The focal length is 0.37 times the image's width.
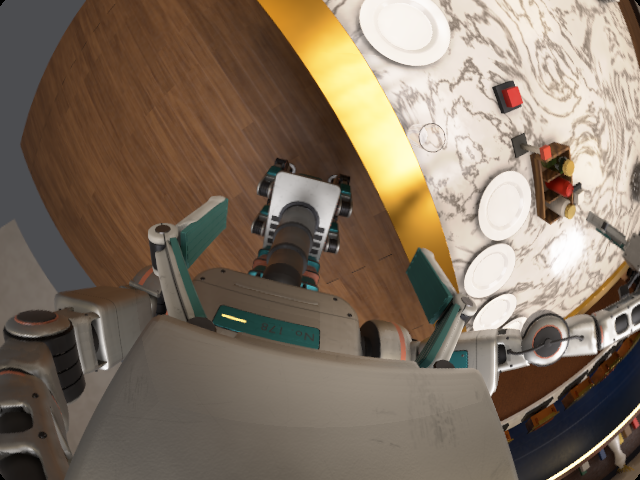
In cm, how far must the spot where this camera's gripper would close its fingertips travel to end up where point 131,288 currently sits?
44.6

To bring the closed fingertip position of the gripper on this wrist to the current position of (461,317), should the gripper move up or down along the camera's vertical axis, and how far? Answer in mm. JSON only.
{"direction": "down", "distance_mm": 47}

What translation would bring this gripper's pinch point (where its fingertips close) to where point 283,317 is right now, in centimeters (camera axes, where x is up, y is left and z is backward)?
(-16.2, 7.7, -29.9)

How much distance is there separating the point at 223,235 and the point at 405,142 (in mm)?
1618

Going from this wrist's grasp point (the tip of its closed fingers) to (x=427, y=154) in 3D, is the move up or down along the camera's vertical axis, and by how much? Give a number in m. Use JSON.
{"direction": "up", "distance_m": 0.243}

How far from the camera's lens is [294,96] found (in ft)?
4.355

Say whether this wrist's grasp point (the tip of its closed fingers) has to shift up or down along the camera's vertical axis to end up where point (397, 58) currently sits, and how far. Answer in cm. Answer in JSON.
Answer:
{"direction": "up", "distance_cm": 46.9}

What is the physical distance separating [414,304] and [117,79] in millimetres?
3393

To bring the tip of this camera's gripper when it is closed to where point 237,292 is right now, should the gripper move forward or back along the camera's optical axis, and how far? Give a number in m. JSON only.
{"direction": "forward", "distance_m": 0.323}

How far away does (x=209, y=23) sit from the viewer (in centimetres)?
104.1

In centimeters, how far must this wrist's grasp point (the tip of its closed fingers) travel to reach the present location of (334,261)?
172.8

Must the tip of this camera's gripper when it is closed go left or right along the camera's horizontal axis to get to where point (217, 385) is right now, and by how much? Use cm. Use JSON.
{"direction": "left", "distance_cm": 2.2}

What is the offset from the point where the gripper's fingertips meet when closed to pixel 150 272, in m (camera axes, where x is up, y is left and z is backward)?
(-0.071, 0.362, -0.243)

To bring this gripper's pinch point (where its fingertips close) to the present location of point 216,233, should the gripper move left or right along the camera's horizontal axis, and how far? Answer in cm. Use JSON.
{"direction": "left", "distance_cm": 7.3}

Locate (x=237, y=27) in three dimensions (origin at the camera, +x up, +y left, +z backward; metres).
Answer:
(1.418, 0.551, -1.077)

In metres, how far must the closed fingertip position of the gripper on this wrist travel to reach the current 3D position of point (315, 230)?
0.967

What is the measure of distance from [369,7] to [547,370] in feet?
15.828

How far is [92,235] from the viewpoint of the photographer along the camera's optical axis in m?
1.883

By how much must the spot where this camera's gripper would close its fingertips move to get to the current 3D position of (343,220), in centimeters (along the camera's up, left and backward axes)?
(13.9, -16.8, -154.9)

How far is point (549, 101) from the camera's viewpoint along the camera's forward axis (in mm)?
458
